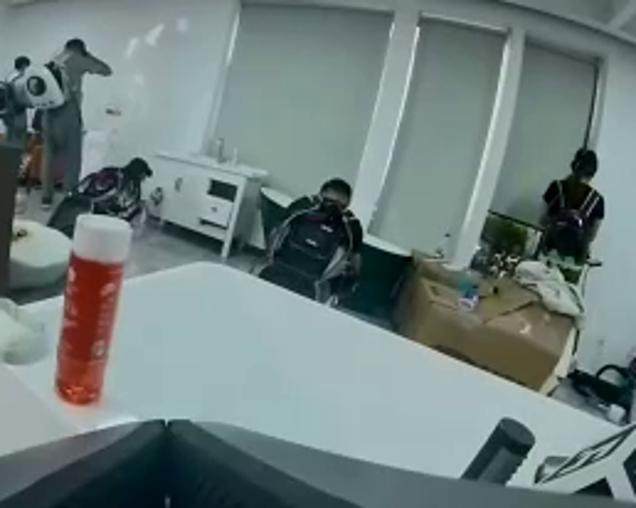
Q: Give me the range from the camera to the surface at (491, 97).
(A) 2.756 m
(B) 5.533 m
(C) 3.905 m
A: C
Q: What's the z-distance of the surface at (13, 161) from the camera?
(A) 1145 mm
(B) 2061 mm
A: A
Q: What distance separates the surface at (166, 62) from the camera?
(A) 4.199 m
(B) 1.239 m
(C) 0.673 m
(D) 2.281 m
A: A
